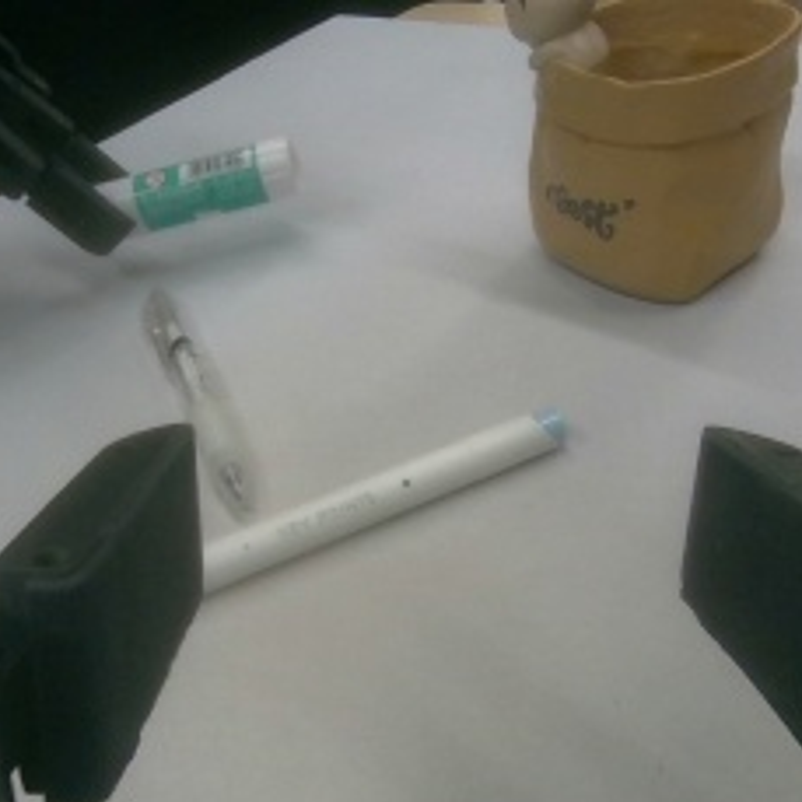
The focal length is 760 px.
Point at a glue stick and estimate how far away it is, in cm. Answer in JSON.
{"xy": [232, 180], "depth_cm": 32.4}
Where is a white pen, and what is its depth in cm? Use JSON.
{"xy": [527, 436], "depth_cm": 21.7}
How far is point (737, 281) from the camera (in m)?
0.261
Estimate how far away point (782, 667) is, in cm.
8.1
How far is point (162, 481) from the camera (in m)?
0.084
